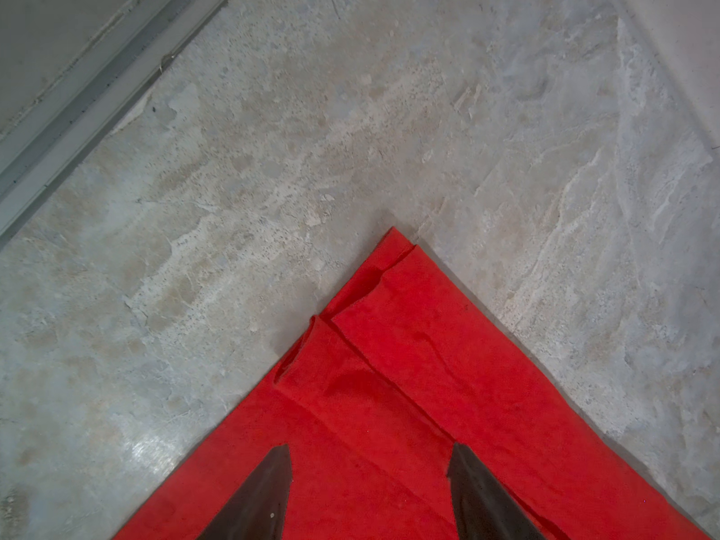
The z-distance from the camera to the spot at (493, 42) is 0.212 m.
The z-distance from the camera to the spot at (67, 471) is 0.155 m.
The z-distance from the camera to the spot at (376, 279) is 0.187 m.
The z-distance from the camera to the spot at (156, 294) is 0.165 m.
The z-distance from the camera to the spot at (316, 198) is 0.185 m.
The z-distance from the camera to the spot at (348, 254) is 0.189 m.
